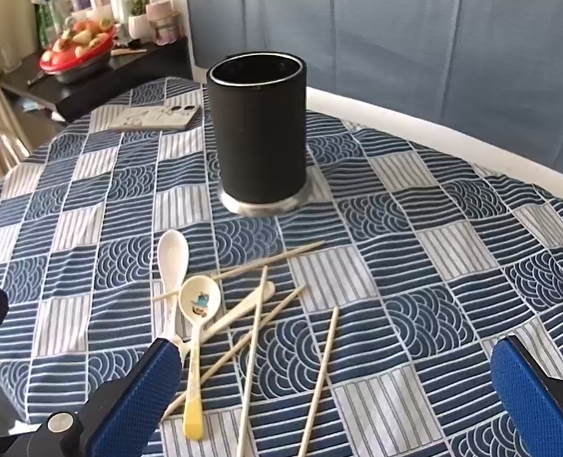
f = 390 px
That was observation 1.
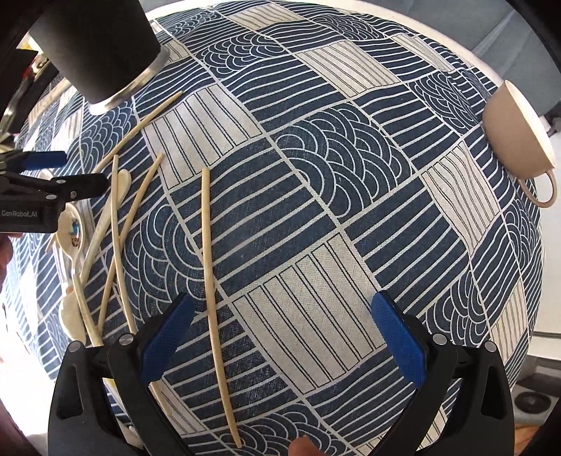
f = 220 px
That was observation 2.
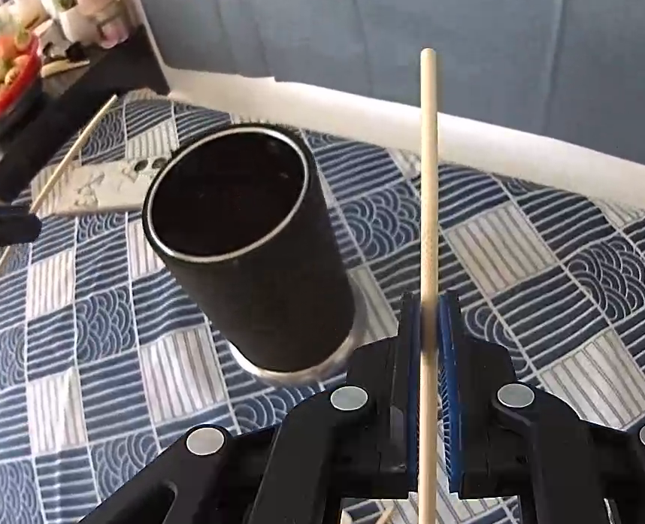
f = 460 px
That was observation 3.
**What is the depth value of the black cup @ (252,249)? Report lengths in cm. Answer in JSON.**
{"value_cm": 22.5}

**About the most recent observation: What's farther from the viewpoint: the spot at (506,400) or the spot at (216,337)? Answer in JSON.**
{"value": "spot at (216,337)"}

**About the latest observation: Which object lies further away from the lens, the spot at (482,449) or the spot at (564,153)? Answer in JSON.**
{"value": "spot at (564,153)"}

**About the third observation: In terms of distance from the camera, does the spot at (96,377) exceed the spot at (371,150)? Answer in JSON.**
{"value": false}

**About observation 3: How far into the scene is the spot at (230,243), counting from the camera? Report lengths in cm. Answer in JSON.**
{"value_cm": 32.9}

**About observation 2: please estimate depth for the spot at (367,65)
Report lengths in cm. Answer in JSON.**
{"value_cm": 14.1}

